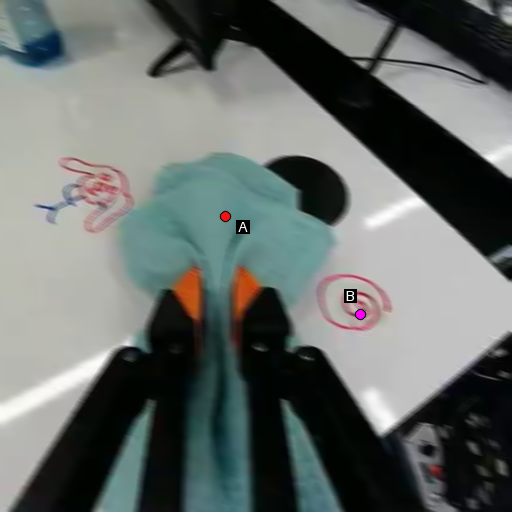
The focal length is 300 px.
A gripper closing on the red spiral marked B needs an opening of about 5.5 centimeters.
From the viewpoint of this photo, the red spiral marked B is 22.8 centimeters away.
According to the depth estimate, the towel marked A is 19.7 centimeters from the camera.
